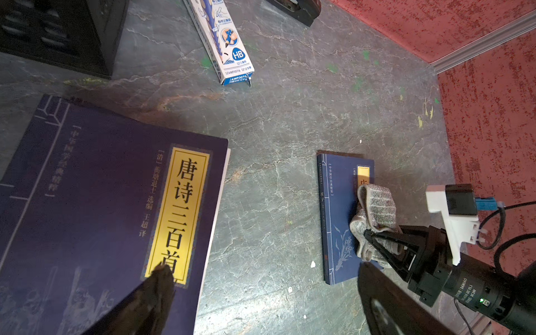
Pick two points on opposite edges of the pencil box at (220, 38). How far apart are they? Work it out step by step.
True span ≈ 5.0 cm
Edges: (204, 46), (237, 31)
Apparent span = √((237 - 204)² + (46 - 31)²) = 36 px
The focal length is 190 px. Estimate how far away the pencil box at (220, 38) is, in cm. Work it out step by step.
Depth = focal length × true span / apparent span = 190 × 5.0 / 36 = 26.4 cm
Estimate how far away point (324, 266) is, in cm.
29.0
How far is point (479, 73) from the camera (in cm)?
59.3
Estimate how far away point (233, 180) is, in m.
0.24
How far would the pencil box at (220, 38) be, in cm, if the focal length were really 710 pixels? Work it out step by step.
Depth = focal length × true span / apparent span = 710 × 5.0 / 36 = 98.6 cm
